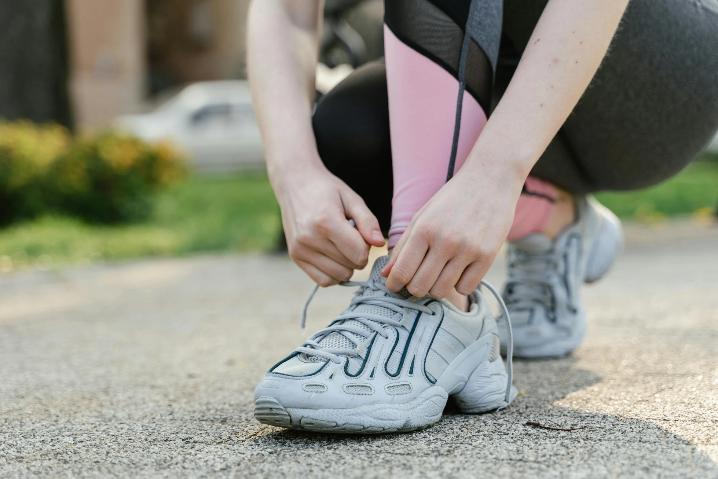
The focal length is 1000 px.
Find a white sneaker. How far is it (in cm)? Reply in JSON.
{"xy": [388, 366], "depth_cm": 91.3}
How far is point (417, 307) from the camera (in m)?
0.944
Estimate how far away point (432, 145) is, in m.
0.938
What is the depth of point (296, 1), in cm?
110.7
